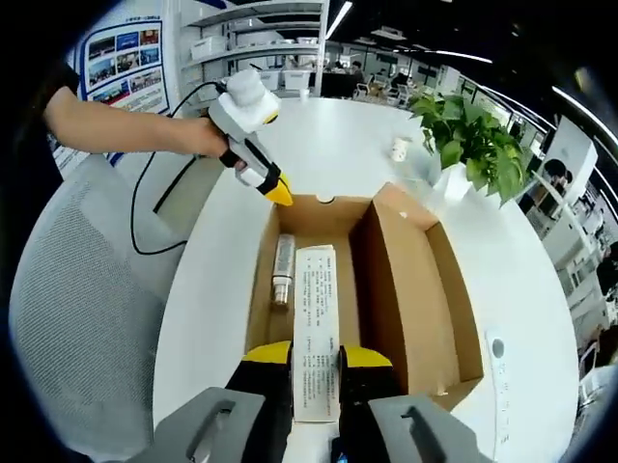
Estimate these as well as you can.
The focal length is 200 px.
### Tell me the distance from the viewpoint to point 392,277.
Roughly 226 mm.

### point 277,130 vs point 201,104, which is further away
That's point 201,104.

### In this picture, how far from the camera is point 270,221?
278 mm, roughly.

